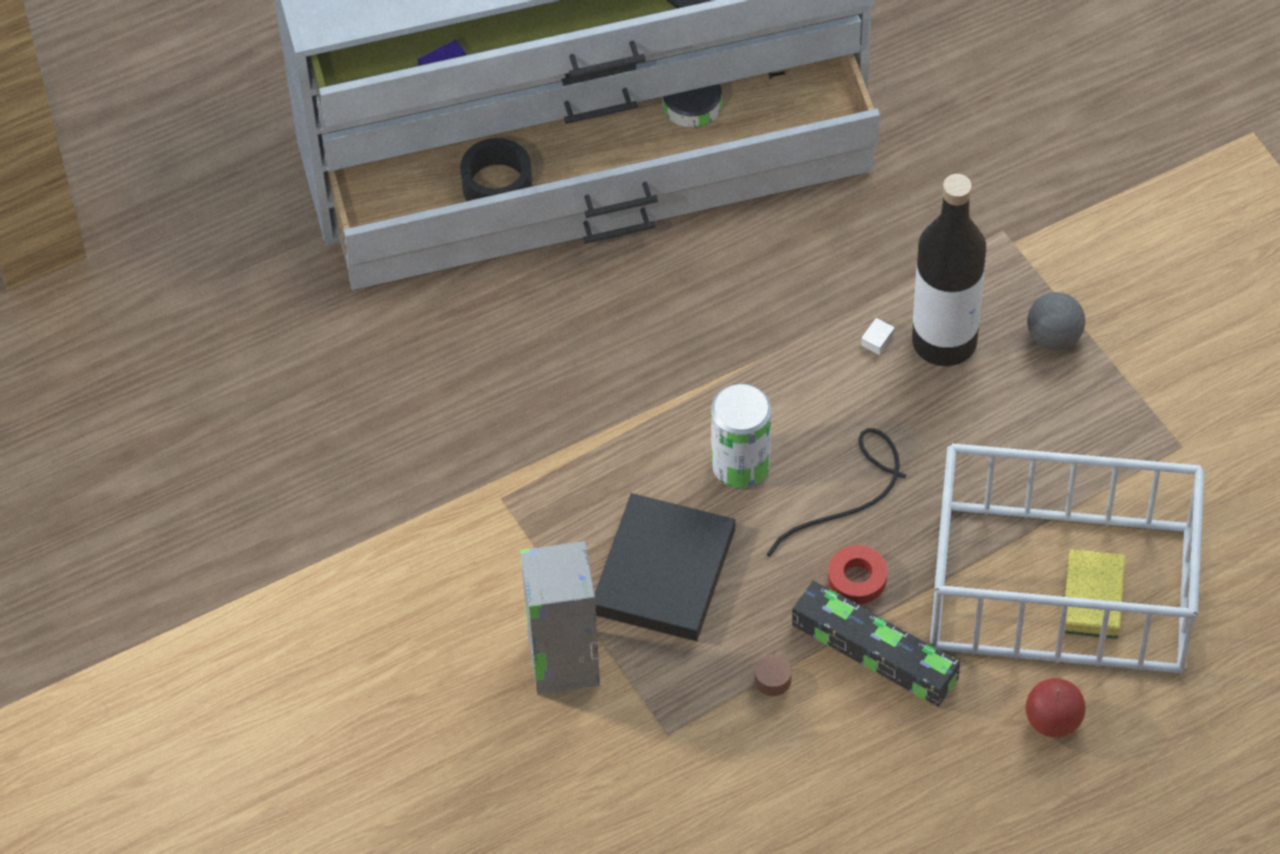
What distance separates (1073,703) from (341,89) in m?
1.508

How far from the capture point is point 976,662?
13.804ft

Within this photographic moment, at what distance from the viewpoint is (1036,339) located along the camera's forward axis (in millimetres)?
4395

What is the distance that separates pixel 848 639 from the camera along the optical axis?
4181 millimetres

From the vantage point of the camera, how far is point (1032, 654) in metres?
4.197

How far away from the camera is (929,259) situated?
167.75 inches

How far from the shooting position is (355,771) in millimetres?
4152

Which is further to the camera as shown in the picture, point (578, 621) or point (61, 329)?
point (61, 329)

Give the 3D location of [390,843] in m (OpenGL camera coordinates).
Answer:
(-0.266, -0.445, -4.104)

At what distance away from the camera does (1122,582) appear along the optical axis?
422.9 cm

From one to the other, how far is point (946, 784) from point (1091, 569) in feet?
0.994

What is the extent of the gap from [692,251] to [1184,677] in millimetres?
1483

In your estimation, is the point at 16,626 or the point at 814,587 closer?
the point at 814,587

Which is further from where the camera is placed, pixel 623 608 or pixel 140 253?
pixel 140 253

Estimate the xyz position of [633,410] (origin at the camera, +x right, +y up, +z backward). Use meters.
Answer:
(-0.009, 0.023, -5.337)

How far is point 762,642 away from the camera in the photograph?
4.225 m

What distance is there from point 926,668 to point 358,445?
4.502 feet
